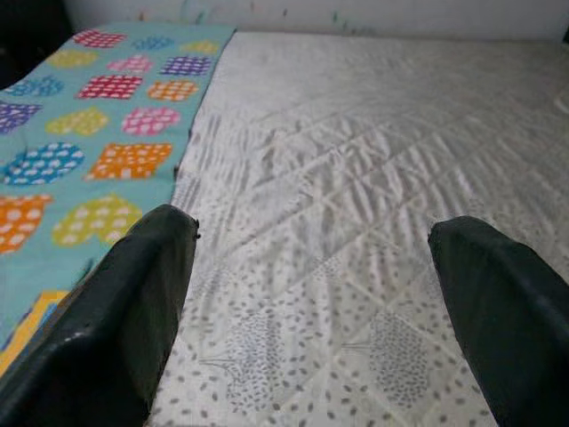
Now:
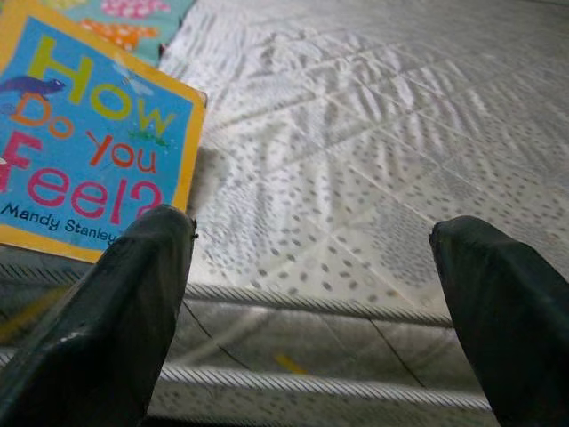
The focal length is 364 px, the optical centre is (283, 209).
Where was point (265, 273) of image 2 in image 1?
[278, 407]
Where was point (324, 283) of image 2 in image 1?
[328, 412]
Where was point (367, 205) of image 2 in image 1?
[363, 321]
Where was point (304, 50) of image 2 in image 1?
[301, 145]
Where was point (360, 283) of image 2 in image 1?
[359, 408]
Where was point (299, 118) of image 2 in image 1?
[299, 230]
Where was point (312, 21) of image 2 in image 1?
[307, 109]
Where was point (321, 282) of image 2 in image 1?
[326, 411]
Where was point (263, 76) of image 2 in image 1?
[266, 184]
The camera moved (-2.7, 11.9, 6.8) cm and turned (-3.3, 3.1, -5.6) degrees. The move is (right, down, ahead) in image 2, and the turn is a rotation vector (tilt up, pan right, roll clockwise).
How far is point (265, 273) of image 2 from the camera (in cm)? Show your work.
Match in image 1: (278, 407)
Lens distortion: small
With the camera's turn undone = (278, 407) rotated by (3.3, -3.1, 5.6) degrees = (241, 379)
Shift in y = 379 − 273 = 106 px
Pixels from centre = 379 − 209 = 170 px
Depth = (focal length × move down − pixels from centre × move ahead) / shift = (364 × 11.9 − 170 × 6.8) / 106 = (4331.6 − 1156) / 106 = 3175.6 / 106 = 30.0 cm
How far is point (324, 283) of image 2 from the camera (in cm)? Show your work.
Match in image 1: (328, 412)
Lens distortion: small
With the camera's turn undone = (328, 412) rotated by (3.3, -3.1, 5.6) degrees = (289, 387)
Shift in y = 387 − 283 = 104 px
Pixels from centre = 387 − 209 = 178 px
Depth = (focal length × move down − pixels from centre × move ahead) / shift = (364 × 11.9 − 178 × 6.8) / 104 = (4331.6 − 1210.4) / 104 = 3121.2 / 104 = 30.0 cm
